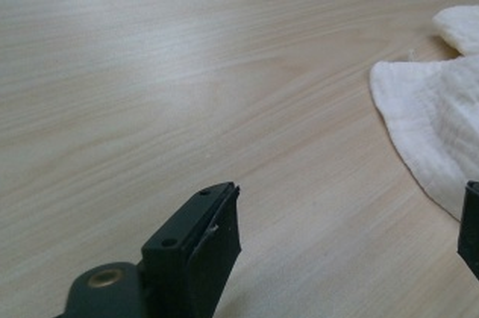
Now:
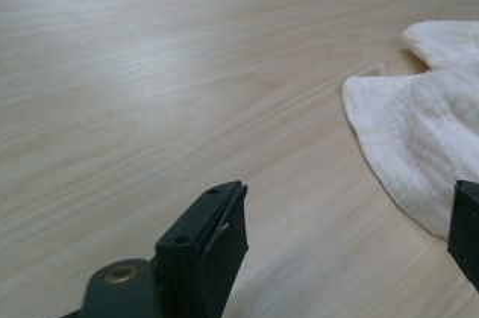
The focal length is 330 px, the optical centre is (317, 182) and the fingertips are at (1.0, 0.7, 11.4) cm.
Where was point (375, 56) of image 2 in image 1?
[404, 42]
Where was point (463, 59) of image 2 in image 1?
out of view
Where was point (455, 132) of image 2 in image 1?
out of view
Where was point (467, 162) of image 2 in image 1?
out of view
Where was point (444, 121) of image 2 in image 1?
out of view
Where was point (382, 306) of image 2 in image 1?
[410, 295]
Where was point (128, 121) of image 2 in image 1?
[155, 103]
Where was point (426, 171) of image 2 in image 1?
[458, 159]
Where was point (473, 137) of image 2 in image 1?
out of view
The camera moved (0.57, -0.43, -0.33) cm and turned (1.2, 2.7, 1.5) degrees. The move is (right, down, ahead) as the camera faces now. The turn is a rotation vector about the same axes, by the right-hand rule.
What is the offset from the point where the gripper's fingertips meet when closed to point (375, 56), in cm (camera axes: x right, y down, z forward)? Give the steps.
Match in image 1: (404, 42)
Lens distortion: small
Without the rotation = (404, 42) rotated by (-1.2, -2.7, -1.5) degrees = (383, 50)
Shift in x = 383 - 375 = 8 px, too small to triangulate
Depth ≈ 25.6 cm
Right of the camera = (x - centre x) * depth / focal length = (375 - 317) * 25.6 / 330 = 4.5 cm
Down from the camera = (y - centre y) * depth / focal length = (56 - 182) * 25.6 / 330 = -9.8 cm
Offset = (right, down, depth) - fingertips = (4.5, -9.8, 25.6) - (1.0, 0.7, 11.4) = (3.5, -10.5, 14.2) cm
Is that point where the fingertips would close? no
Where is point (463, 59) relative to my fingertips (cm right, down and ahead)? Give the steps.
Match in image 1: out of view, so can't triangulate
Depth ≈ 24.0 cm
Right of the camera = (x - centre x) * depth / focal length = (463 - 317) * 24.0 / 330 = 10.6 cm
Down from the camera = (y - centre y) * depth / focal length = (59 - 182) * 24.0 / 330 = -8.9 cm
Offset = (right, down, depth) - fingertips = (10.6, -8.9, 24.0) - (1.0, 0.7, 11.4) = (9.6, -9.6, 12.6) cm
Is that point where the fingertips would close? no
